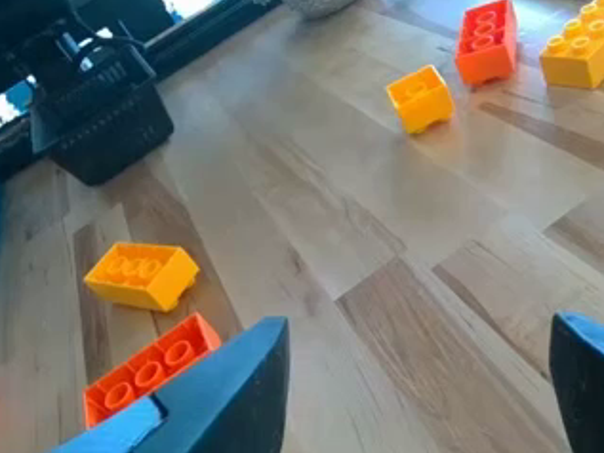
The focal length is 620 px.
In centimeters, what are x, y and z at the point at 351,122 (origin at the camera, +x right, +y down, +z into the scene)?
(3.5, -7.0, 42.0)

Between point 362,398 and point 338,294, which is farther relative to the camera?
point 338,294

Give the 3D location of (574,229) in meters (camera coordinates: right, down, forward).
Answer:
(0.118, 0.001, 0.255)

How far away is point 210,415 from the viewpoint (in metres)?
0.07

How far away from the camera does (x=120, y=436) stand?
6.6cm

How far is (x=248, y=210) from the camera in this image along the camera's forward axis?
0.40m

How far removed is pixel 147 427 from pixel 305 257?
0.27 metres

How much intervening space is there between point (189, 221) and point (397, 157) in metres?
0.15

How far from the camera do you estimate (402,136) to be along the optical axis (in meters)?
0.38

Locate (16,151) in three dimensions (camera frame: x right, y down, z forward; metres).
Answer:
(-0.297, -0.079, 0.682)

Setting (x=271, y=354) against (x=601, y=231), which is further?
(x=601, y=231)

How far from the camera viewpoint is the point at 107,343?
1.192ft

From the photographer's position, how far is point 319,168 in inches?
15.57

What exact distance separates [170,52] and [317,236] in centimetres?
43.4

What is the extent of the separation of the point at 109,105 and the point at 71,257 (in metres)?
0.13

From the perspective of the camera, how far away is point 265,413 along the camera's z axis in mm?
88

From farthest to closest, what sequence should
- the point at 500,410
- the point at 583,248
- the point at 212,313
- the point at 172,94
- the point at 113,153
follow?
the point at 172,94
the point at 113,153
the point at 212,313
the point at 583,248
the point at 500,410

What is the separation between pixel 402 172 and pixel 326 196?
48 mm

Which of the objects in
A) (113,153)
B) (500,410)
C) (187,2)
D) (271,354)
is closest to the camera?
(271,354)

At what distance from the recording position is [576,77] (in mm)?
321

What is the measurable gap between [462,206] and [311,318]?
0.09m

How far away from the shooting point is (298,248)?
343 mm

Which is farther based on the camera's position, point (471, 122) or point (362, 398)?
point (471, 122)
